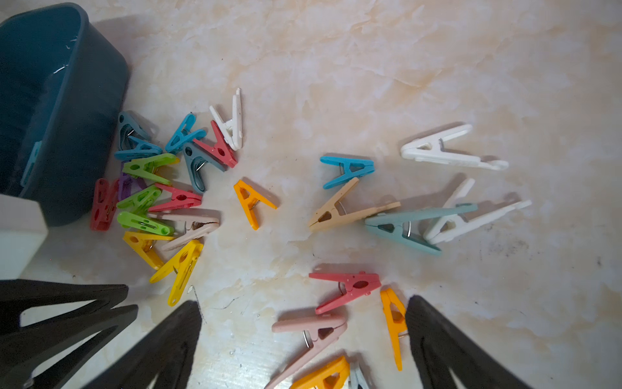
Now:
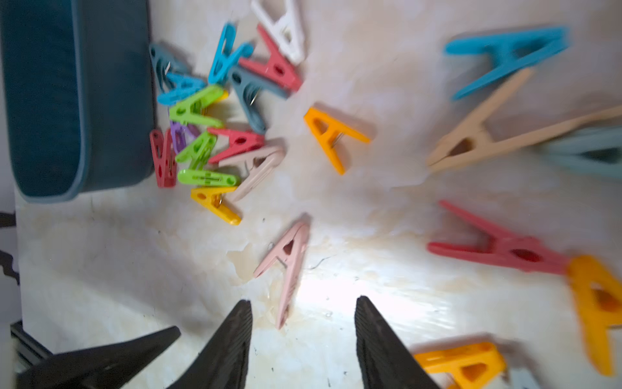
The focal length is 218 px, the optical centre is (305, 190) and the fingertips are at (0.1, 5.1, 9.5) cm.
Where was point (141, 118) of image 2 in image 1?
[92, 166]
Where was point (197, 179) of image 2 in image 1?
[134, 223]
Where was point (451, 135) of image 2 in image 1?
[320, 209]
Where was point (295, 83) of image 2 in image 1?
[231, 162]
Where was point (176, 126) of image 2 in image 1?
[125, 178]
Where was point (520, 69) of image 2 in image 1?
[353, 177]
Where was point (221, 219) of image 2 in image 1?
[147, 263]
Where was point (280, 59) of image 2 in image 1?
[223, 145]
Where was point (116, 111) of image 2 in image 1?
[72, 159]
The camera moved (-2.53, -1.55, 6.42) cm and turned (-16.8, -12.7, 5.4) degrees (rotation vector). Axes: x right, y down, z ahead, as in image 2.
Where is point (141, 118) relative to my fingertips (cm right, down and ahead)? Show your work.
Match in image 1: (92, 166)
Lens distortion: small, but non-square pixels can throw off triangulation
Estimated depth ≈ 21.3 cm
Right of the camera ≈ -16.0 cm
Down from the camera ≈ -6.5 cm
Offset = (right, down, depth) - fingertips = (-16.0, -6.5, 21.3) - (0.1, 5.1, 9.5) = (-16.1, -11.6, 11.8) cm
Between the fingers? no
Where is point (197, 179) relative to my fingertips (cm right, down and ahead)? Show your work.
Match in image 1: (134, 223)
Lens distortion: small
Without the rotation = (134, 223) rotated by (16.8, 12.7, -5.4) degrees = (203, 170)
Parallax in y = 170 - 179 = -9 px, too small to triangulate
Estimated depth ≈ 18.7 cm
Right of the camera = (x - centre x) · depth / focal length = (197 - 305) · 18.7 / 218 = -9.3 cm
Down from the camera = (y - centre y) · depth / focal length = (179 - 190) · 18.7 / 218 = -0.9 cm
Offset = (right, down, depth) - fingertips = (-9.3, -0.9, 18.7) - (0.1, 5.1, 9.5) = (-9.4, -6.0, 9.2) cm
Between the fingers? no
